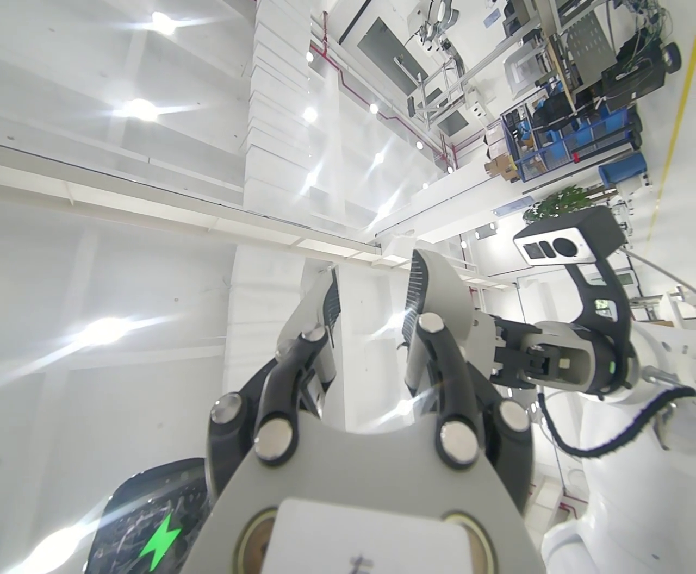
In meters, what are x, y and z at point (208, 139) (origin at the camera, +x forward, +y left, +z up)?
(4.023, 2.669, 2.145)

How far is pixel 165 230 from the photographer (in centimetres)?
373.0

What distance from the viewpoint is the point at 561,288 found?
623.0cm

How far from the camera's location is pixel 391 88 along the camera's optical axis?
6.182 metres

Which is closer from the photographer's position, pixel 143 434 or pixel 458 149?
pixel 143 434

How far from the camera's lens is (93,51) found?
306.8cm

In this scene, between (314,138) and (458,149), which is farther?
(458,149)

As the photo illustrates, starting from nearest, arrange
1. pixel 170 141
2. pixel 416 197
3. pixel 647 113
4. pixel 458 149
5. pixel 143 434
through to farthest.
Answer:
pixel 647 113, pixel 143 434, pixel 170 141, pixel 416 197, pixel 458 149

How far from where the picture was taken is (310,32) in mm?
4950

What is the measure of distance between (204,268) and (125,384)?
6.049ft

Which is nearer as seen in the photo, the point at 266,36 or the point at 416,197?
the point at 266,36

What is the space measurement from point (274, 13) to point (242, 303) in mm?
5361

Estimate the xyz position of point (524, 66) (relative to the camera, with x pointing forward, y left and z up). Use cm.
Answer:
(303.8, -195.7, 253.8)

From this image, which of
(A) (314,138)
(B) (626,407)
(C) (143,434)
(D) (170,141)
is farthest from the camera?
(A) (314,138)

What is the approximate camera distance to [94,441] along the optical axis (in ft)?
9.343

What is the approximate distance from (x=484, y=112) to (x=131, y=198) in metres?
6.472

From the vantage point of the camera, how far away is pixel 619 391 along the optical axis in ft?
0.674

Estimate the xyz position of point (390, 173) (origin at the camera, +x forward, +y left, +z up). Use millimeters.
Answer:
(6669, -601, 2628)

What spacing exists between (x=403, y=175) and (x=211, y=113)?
4.524m

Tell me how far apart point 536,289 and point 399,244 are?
13.265 feet

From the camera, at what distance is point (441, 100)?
368.7 centimetres

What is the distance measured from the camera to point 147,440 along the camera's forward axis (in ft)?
10.652

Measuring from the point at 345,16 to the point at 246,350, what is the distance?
7.186m
